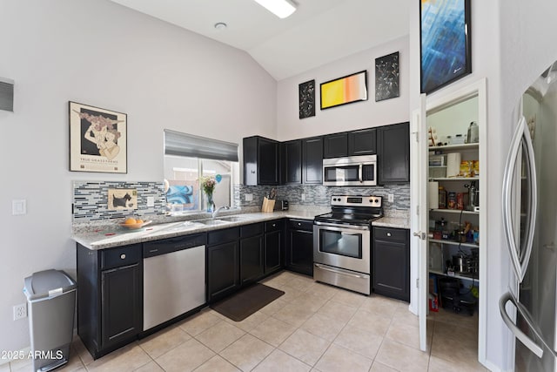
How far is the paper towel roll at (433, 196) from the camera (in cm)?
273.8
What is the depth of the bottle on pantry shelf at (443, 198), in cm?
282.7
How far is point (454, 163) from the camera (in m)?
2.693
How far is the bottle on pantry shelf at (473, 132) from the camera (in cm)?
258.4
